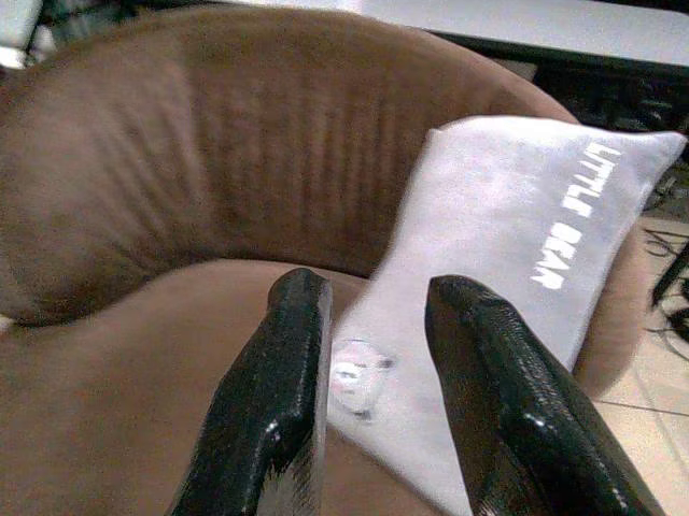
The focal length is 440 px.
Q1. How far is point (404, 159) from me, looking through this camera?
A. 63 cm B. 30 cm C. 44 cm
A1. A. 63 cm

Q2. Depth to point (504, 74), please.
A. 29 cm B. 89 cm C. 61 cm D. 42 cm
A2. C. 61 cm

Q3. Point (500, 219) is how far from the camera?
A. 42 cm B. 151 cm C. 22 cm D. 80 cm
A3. A. 42 cm

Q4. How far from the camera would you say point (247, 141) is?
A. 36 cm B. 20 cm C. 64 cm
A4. C. 64 cm

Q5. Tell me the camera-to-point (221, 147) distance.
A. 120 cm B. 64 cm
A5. B. 64 cm

